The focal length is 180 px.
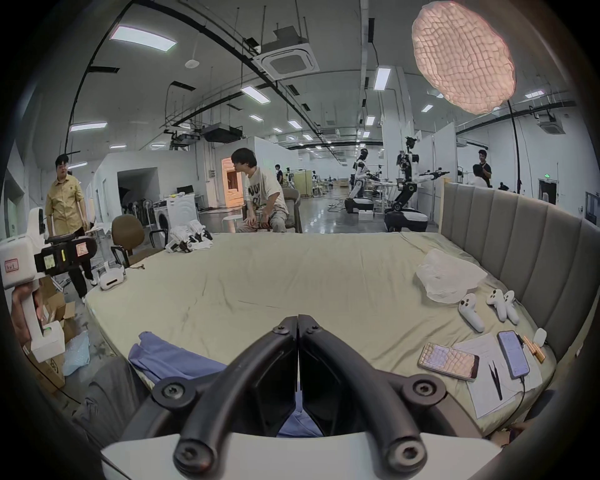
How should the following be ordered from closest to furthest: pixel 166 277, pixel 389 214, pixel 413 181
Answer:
pixel 166 277 → pixel 413 181 → pixel 389 214

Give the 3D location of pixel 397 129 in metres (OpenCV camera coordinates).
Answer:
(3.252, -3.689, 4.602)

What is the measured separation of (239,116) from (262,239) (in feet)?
25.860

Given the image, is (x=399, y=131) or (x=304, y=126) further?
(x=304, y=126)

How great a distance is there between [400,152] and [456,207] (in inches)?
211.32

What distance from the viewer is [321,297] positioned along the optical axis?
54.6 cm

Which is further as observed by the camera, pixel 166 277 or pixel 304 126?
pixel 304 126

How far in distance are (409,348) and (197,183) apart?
8.734 m

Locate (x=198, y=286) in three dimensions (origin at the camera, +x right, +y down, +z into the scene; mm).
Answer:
(-414, 185, 633)

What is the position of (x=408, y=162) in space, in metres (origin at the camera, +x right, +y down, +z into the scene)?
(1.593, -1.151, 2.145)

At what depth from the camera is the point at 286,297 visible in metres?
0.558

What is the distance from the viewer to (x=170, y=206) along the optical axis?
225.2 centimetres

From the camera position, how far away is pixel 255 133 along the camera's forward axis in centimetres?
712.8

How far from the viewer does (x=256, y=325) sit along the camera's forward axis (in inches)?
17.27

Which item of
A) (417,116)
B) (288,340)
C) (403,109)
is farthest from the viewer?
(417,116)

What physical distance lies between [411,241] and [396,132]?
580.2 cm

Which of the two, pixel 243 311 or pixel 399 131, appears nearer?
pixel 243 311

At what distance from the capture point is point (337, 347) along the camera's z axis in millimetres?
70

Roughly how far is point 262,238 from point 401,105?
6.590 m

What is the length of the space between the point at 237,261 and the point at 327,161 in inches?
294.79

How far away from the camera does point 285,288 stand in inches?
23.77

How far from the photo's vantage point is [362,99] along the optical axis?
5237 millimetres

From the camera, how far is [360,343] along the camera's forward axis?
14.00 inches
